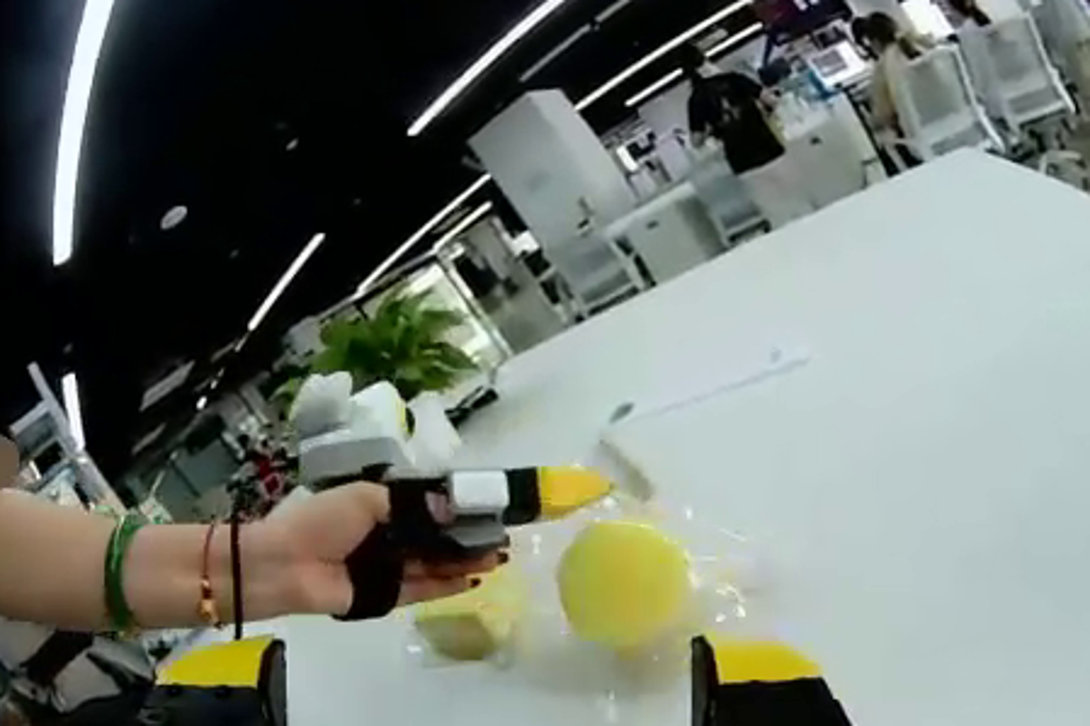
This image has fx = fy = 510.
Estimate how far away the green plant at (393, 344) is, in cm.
96.1
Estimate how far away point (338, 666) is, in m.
0.51
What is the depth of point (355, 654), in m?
0.51
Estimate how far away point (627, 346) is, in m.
0.86
